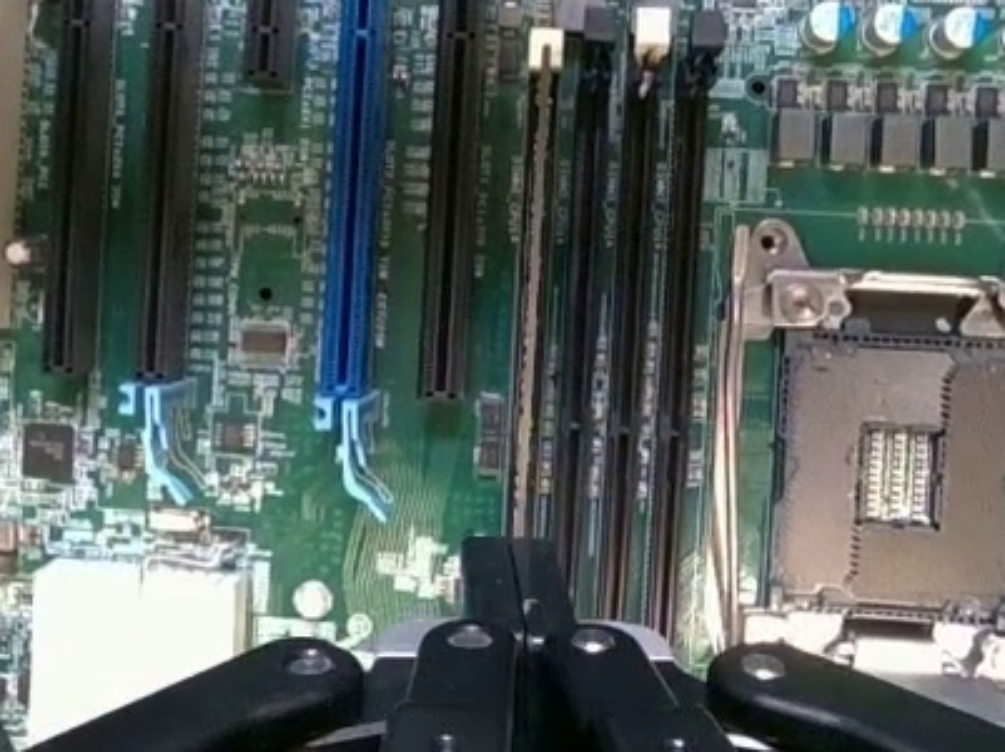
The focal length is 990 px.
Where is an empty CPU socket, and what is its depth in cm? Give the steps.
Location: (898, 454)
Edges: (891, 610), (908, 342)
Span in the image = sqrt((908 - 891)^2 + (610 - 342)^2) = 269 px
Real span: about 5.6 cm
Distance from the camera = focal length * real span / span in the image = 990 * 5.6 / 269 = 20.6 cm
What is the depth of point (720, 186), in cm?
20.8
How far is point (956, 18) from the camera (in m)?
0.196
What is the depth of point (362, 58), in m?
0.207
